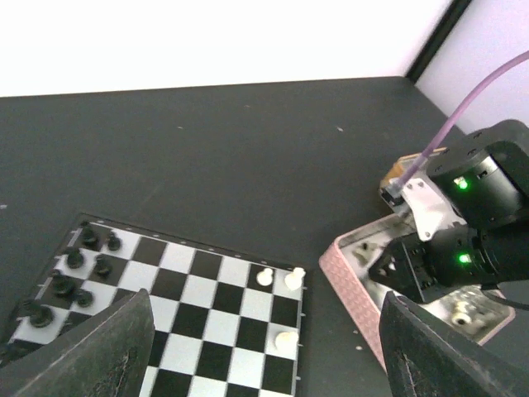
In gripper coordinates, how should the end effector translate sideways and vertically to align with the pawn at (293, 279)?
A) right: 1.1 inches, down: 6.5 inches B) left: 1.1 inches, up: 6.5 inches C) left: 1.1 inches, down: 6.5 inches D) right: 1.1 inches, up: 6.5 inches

A

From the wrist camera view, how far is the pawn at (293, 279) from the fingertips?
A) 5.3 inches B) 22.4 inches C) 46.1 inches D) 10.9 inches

D

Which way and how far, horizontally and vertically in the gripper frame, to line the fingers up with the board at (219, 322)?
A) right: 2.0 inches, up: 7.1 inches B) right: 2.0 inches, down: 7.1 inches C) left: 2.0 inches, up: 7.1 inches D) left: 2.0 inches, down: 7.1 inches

D

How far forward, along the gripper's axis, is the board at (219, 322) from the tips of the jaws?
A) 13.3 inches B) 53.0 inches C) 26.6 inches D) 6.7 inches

D

